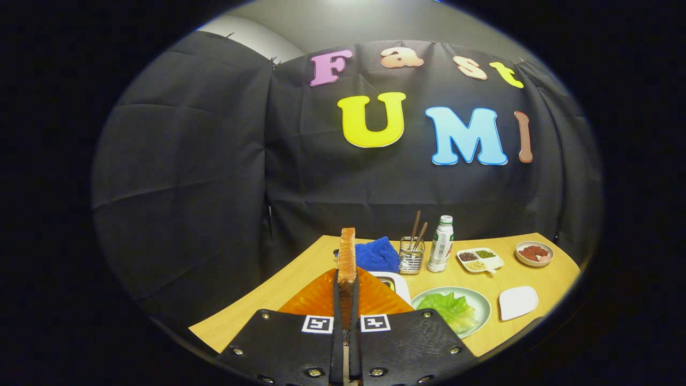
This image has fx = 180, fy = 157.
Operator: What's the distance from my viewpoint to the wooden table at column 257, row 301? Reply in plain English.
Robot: The estimated depth of the wooden table at column 257, row 301 from the camera is 349 millimeters.
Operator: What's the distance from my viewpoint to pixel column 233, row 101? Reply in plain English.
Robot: The estimated depth of pixel column 233, row 101 from the camera is 582 millimeters.
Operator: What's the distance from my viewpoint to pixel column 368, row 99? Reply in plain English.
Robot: The estimated depth of pixel column 368, row 99 from the camera is 675 millimeters.
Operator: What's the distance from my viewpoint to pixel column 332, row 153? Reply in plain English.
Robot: The estimated depth of pixel column 332, row 153 from the camera is 764 millimeters.
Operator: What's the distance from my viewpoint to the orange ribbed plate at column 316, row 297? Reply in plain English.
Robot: The estimated depth of the orange ribbed plate at column 316, row 297 from the camera is 90 millimeters.
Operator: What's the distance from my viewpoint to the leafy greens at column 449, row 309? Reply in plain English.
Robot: The estimated depth of the leafy greens at column 449, row 309 from the camera is 276 millimeters.
